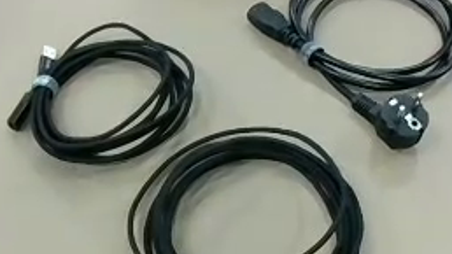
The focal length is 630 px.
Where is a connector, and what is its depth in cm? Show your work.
Position in the image: (400, 121)
Edges: (390, 99), (391, 148)
Apparent span = √((391 − 390)² + (148 − 99)²) = 49 px
Real span ≈ 3.7 cm
Depth = focal length × real span / apparent span = 630 × 3.7 / 49 = 47.6 cm
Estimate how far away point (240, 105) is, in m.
0.510
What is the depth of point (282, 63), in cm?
53.2
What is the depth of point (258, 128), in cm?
48.1
